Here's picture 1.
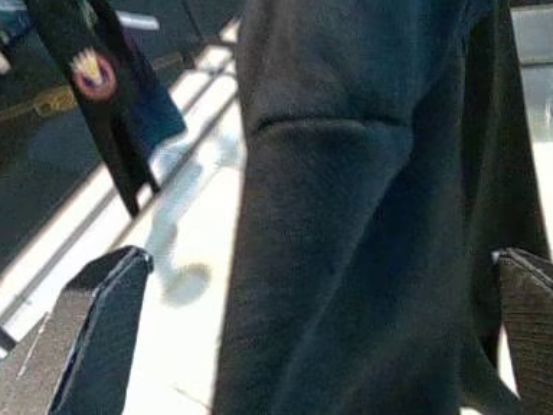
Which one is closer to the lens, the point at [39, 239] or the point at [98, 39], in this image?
the point at [98, 39]
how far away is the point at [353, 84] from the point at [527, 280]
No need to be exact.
5 centimeters
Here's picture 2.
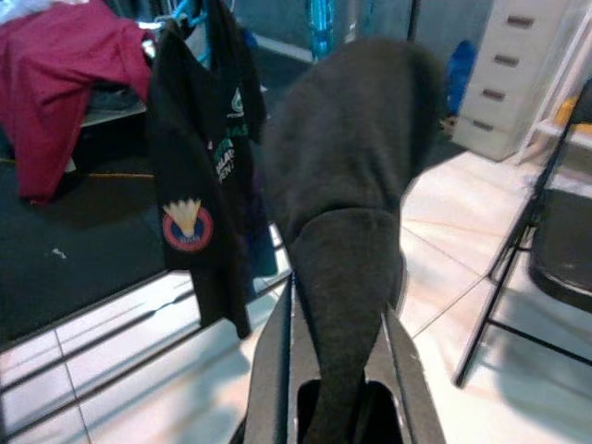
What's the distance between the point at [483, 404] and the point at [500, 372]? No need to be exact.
9 centimeters
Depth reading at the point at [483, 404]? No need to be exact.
84 centimeters
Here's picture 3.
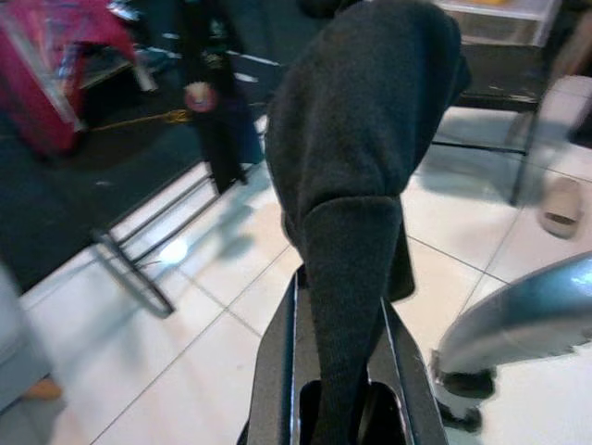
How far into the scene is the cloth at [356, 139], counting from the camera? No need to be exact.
9 centimeters
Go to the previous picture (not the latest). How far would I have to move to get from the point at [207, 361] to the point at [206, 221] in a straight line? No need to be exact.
43 centimeters
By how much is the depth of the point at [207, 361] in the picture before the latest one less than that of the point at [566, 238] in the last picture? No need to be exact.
24 centimeters
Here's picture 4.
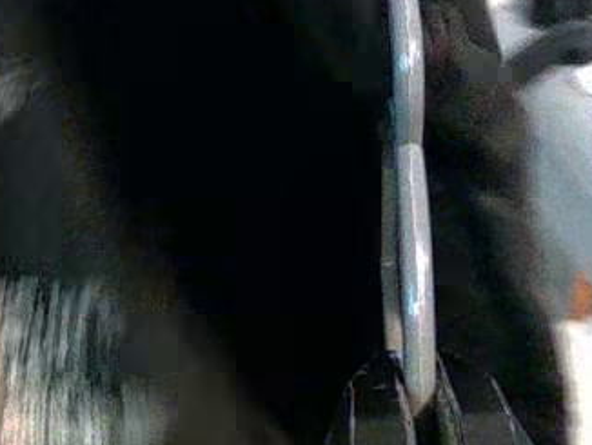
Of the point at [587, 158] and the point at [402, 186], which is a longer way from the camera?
the point at [587, 158]
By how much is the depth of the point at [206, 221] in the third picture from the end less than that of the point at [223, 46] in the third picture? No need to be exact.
31 centimeters
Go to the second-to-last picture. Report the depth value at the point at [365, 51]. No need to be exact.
10 centimeters
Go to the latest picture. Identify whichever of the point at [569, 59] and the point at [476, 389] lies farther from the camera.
the point at [569, 59]
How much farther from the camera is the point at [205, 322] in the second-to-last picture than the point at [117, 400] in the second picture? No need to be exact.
19 centimeters
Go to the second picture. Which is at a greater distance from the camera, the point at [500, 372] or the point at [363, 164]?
the point at [500, 372]
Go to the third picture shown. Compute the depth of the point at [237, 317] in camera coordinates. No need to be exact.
100 centimeters
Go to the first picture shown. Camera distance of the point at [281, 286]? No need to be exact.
9 centimeters
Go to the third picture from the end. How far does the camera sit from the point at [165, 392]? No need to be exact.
83 centimeters
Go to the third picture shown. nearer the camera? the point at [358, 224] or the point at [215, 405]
the point at [358, 224]
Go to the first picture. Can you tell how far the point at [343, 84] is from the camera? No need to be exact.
10 centimeters
